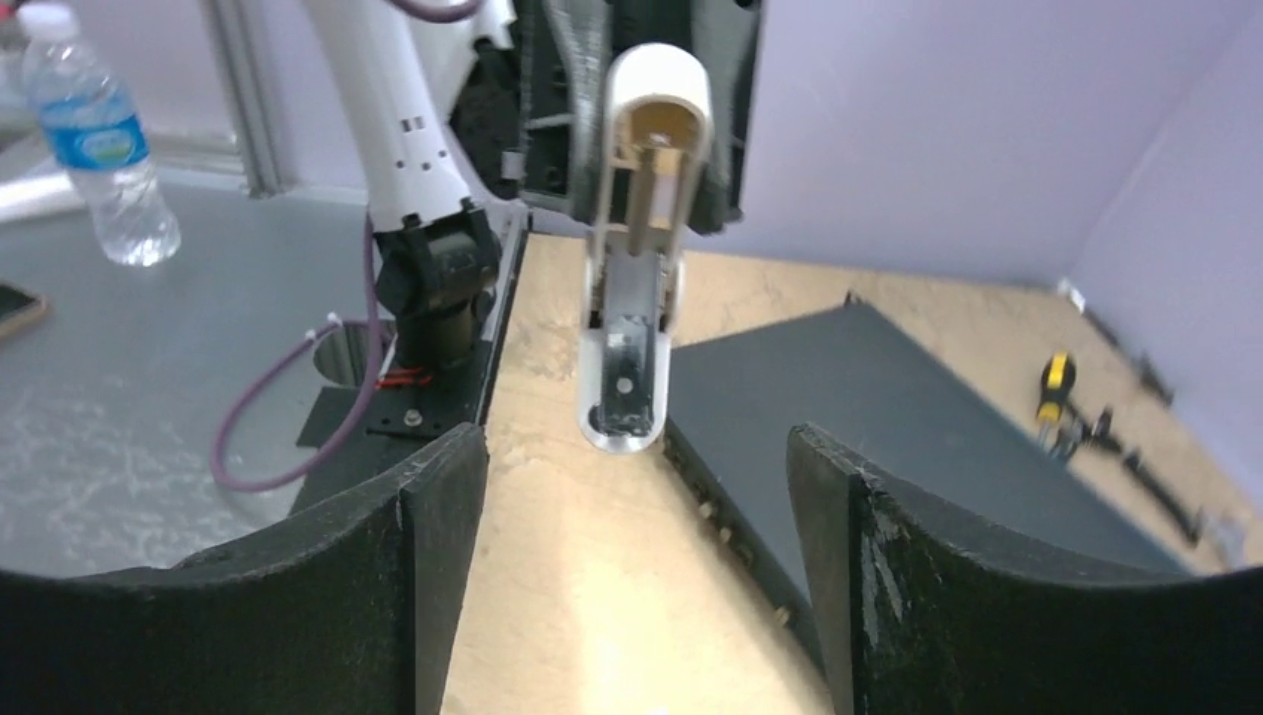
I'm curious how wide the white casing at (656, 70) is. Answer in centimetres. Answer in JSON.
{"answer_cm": 2}
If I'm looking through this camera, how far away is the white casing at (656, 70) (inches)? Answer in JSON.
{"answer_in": 5}
